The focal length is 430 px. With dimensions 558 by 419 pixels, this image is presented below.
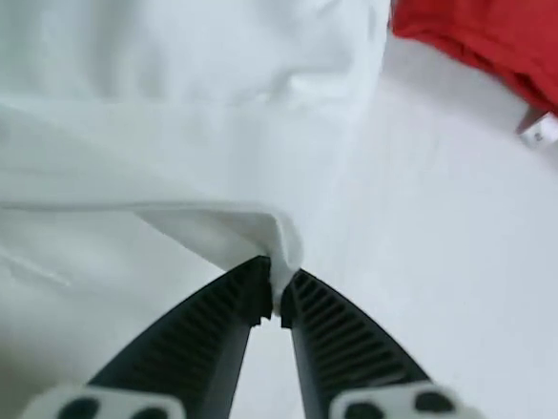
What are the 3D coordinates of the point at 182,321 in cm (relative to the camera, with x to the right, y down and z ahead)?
(-2.3, 2.7, 10.4)

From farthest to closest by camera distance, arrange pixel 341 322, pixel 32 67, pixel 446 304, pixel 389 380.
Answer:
1. pixel 446 304
2. pixel 32 67
3. pixel 341 322
4. pixel 389 380

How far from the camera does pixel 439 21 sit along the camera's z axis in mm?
169

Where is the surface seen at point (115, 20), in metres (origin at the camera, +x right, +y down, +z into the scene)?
(-0.065, -0.075, 0.175)

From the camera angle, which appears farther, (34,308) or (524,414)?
(524,414)

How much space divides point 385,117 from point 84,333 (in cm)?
16.9

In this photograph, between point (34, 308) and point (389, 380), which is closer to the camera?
point (389, 380)

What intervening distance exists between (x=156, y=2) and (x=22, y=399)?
7.28 inches

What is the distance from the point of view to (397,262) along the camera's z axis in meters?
0.209

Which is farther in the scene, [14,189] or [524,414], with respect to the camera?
[524,414]

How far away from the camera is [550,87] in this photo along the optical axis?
6.93 inches

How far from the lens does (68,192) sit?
7.10 inches

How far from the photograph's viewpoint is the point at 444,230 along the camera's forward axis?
209 millimetres

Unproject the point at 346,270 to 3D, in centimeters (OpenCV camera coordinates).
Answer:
(3.3, 3.0, 20.7)

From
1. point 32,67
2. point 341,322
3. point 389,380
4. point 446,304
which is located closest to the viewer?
point 389,380

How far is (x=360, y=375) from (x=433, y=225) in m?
0.138

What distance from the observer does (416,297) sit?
213 millimetres

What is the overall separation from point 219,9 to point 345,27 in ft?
0.177

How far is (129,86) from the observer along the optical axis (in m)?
0.179

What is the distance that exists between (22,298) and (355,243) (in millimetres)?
151

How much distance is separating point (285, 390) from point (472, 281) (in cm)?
10.8

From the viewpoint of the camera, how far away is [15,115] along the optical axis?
6.98 inches

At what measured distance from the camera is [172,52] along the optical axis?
0.178m
